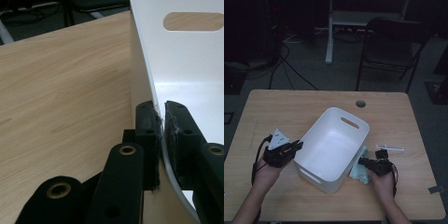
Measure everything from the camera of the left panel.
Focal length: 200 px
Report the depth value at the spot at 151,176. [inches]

~3.2 inches

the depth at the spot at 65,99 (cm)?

~31.2 centimetres

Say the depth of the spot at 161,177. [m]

~0.083 metres

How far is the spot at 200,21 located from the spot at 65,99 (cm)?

~38.2 centimetres

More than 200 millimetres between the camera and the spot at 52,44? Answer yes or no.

Yes

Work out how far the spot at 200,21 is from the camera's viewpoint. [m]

~0.470 metres

